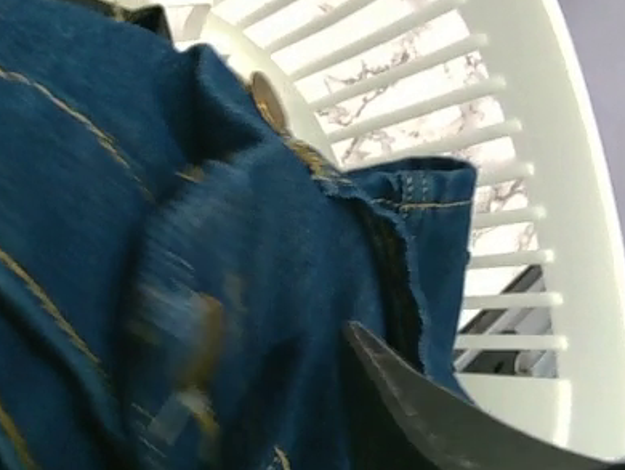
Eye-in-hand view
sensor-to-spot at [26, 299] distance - 8.4 cm.
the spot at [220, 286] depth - 11.0 cm.
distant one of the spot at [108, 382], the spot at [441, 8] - The spot at [441, 8].
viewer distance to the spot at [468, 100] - 30.9 cm.
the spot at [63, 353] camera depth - 8.7 cm.
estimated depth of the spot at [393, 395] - 9.8 cm.
